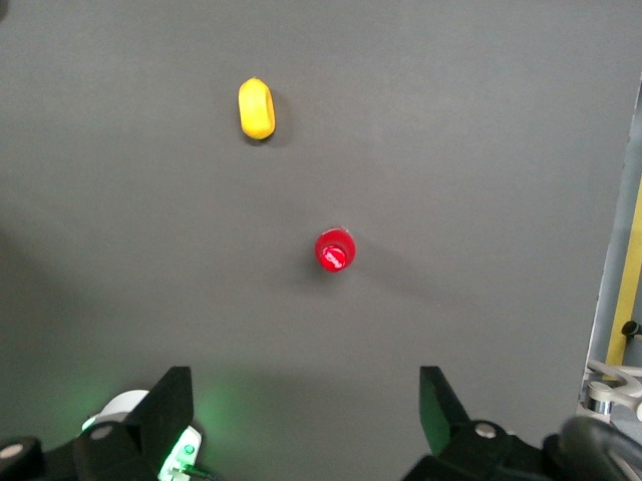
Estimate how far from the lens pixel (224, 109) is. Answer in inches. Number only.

22.5

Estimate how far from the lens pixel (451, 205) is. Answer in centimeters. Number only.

57.5

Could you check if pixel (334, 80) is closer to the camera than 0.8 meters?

yes

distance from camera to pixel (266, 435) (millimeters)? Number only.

617

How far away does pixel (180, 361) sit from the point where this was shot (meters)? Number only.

0.610

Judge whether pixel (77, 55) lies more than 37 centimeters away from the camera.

yes

